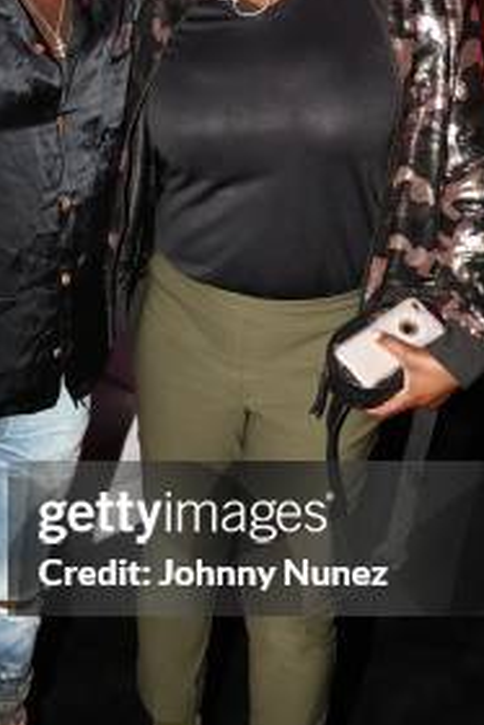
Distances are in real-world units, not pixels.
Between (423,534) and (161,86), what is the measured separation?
219 cm

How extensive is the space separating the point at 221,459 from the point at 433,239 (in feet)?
1.77

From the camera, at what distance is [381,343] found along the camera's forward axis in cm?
178

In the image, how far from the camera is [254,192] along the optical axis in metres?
1.81

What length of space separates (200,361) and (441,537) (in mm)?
1933

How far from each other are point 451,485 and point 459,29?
2.51 meters

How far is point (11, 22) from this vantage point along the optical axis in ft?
5.63

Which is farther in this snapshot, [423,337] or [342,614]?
[342,614]

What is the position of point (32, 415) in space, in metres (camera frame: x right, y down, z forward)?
(-0.37, 0.10, 2.02)

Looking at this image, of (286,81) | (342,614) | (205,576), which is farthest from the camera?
(342,614)

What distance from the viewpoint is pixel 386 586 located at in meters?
3.36

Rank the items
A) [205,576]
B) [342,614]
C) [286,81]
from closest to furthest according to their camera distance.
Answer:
[286,81] < [205,576] < [342,614]

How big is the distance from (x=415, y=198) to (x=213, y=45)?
401mm

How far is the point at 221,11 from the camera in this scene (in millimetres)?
1819

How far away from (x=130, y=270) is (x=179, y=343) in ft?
0.58

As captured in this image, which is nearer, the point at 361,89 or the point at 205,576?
the point at 361,89

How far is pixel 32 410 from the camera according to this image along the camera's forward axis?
6.50 feet

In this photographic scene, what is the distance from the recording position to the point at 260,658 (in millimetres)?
2089

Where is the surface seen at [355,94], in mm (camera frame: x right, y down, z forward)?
(176, -415, 1762)

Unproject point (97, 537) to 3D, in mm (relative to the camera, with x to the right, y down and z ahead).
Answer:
(-422, 505, 3320)

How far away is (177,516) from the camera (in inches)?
80.8

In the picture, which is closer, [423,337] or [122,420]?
[423,337]

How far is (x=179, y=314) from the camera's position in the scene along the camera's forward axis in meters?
1.95
